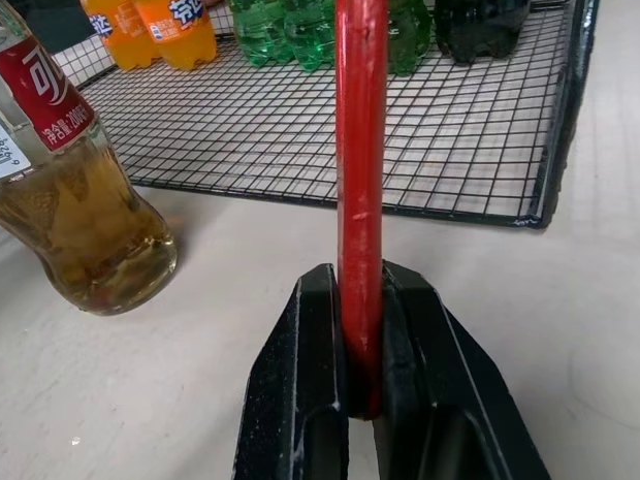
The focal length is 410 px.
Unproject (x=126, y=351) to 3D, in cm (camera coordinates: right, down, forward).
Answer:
(-8.6, 4.9, 17.7)

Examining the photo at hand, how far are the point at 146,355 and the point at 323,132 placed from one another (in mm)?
169

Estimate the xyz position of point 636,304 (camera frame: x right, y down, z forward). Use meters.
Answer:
(0.107, 0.022, 0.139)

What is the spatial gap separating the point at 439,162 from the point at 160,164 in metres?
0.19

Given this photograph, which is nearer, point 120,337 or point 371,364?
point 371,364

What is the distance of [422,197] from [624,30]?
0.20m

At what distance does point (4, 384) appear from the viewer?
177 mm

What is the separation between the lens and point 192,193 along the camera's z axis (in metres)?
0.25

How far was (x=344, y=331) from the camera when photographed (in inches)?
2.77

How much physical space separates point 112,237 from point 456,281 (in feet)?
0.48

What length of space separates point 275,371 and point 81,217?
0.14m

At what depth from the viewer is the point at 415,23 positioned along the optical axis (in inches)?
10.49

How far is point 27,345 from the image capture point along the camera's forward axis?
0.633 feet

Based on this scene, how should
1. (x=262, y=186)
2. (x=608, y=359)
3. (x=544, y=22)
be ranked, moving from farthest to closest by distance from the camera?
1. (x=544, y=22)
2. (x=262, y=186)
3. (x=608, y=359)

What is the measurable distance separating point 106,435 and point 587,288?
0.18 meters

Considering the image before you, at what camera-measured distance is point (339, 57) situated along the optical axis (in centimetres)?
6.4

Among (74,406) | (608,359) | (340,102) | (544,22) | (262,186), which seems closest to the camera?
(340,102)

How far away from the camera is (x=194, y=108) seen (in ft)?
1.12

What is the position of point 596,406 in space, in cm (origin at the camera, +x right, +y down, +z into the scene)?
(8.1, 4.9, 11.9)

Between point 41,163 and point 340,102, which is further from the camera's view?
point 41,163

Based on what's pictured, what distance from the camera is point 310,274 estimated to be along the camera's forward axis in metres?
0.08

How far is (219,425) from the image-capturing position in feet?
0.47

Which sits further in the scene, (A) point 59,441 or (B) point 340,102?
(A) point 59,441
